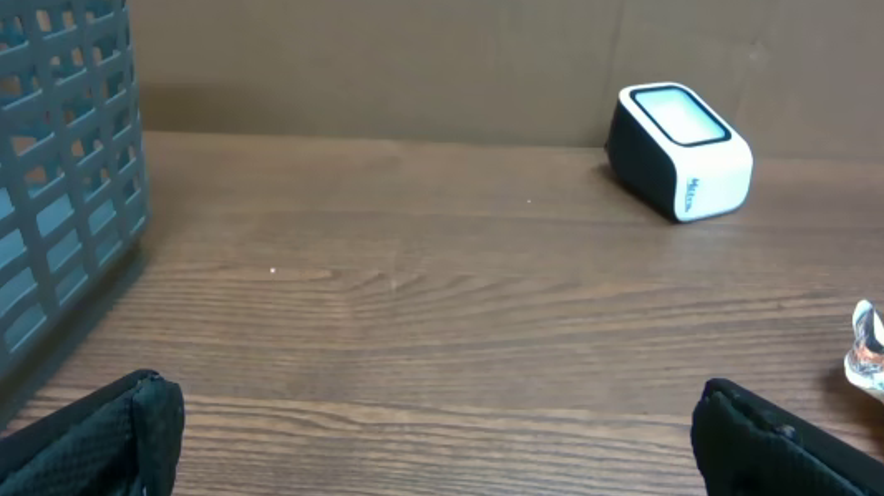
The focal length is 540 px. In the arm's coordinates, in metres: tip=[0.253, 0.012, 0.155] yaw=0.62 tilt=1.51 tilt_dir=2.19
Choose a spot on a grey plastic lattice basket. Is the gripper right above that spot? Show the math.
Grey plastic lattice basket: pixel (24, 178)
Spot straight below the gripper: below the picture
Offset right in the picture ≈ -0.194 m
Offset up in the picture ≈ 0.160 m
Picture right, in the arm's axes = (cos(yaw), sin(yaw)) = (cos(0.62), sin(0.62)) = (0.814, 0.581)
Picture up, in the arm's axes = (-sin(yaw), cos(yaw)) = (-0.581, 0.814)
Move = offset right · picture right + offset up · picture up = -0.194 · (0.814, 0.581) + 0.160 · (-0.581, 0.814) = (-0.251, 0.018) m
New position = tip + move = (0.253, 0.012) + (-0.251, 0.018) = (0.002, 0.030) m
Distance to move = √((-0.251)² + 0.018²) = 0.252 m
Lined up (within 0.02 m)? 0.252 ≥ 0.02, so no
